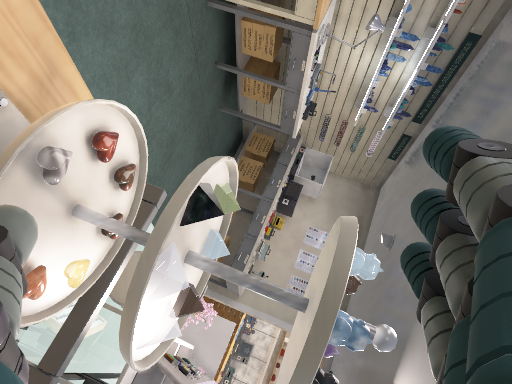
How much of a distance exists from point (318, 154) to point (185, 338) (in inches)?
146.57

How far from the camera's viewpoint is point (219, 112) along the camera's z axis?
3928mm

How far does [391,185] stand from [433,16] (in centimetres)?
207.6

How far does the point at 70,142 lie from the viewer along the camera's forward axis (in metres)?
0.385

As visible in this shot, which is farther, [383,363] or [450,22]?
[450,22]

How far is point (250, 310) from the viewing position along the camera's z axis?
425.7cm

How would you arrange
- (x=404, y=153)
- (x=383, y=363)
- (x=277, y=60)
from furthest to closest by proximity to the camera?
(x=404, y=153) → (x=277, y=60) → (x=383, y=363)

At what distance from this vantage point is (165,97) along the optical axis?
2.663 metres

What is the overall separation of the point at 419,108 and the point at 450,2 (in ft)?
3.742

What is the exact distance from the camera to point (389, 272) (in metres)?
3.118

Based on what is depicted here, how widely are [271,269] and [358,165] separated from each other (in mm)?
1778

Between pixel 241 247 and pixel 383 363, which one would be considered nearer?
pixel 383 363

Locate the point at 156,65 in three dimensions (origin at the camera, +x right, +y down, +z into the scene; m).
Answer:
(-0.660, -0.839, 2.392)

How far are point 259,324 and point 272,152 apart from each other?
175.88 inches

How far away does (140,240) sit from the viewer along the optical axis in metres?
0.415

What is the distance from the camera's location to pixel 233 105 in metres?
4.320

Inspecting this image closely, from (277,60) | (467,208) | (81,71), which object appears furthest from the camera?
(277,60)

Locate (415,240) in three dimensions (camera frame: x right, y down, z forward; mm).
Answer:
(1215, 370, 2747)

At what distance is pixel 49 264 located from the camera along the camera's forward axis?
425mm

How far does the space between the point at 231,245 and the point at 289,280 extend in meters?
0.852

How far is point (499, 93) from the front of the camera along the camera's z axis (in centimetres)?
220.4

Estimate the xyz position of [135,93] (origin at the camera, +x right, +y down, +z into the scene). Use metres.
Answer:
(-0.761, -0.622, 2.276)
